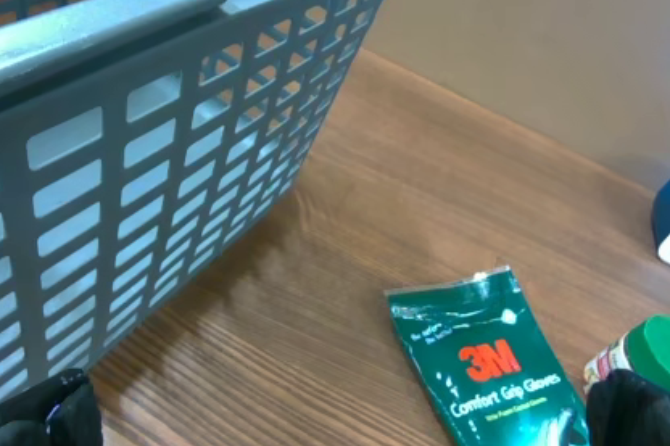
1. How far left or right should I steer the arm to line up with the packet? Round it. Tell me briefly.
Should be 12 cm right.
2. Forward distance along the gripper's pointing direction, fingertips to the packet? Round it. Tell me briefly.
The packet: 23 cm.
